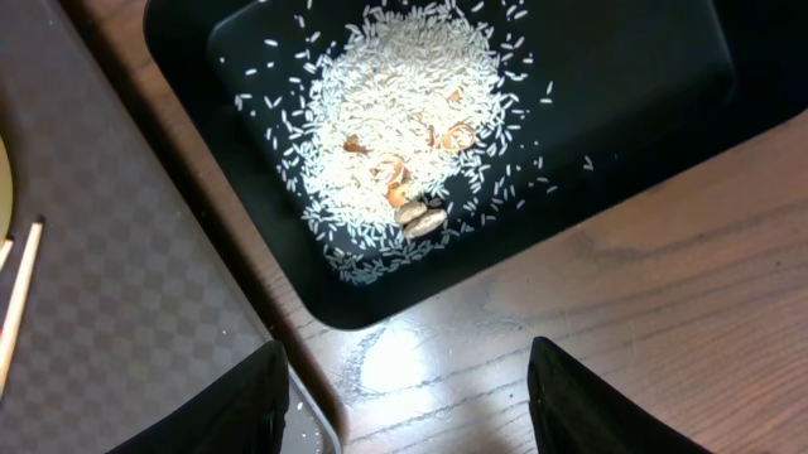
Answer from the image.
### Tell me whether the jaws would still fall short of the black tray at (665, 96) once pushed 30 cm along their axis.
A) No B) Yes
A

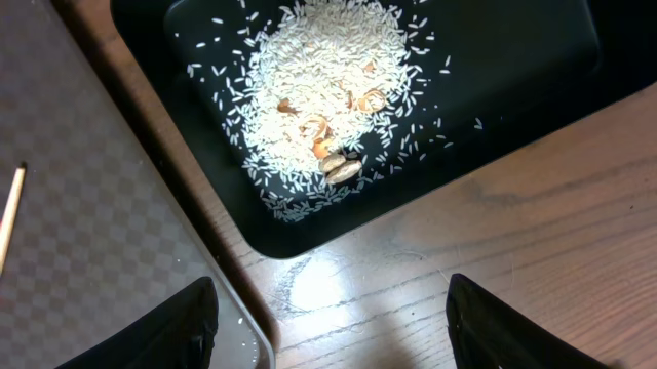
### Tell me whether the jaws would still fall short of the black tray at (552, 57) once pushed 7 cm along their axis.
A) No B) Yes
B

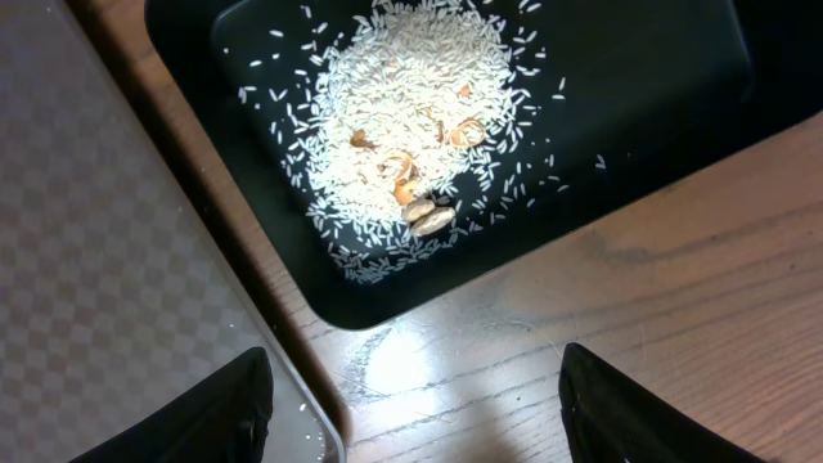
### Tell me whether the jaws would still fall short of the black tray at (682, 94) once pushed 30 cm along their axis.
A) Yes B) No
B

